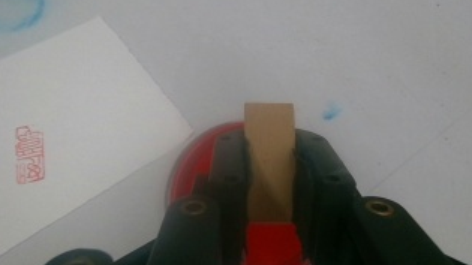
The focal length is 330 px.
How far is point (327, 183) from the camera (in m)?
0.077
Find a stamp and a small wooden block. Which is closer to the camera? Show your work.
Stamp: pixel (29, 138), depth: about 16.5 cm
Small wooden block: pixel (270, 125), depth: about 10.2 cm
Compare the depths: 10.2 < 16.5
Closer: small wooden block
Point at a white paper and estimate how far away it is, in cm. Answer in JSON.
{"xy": [45, 126], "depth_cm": 16.8}
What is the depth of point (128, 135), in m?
0.170
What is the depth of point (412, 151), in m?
0.181
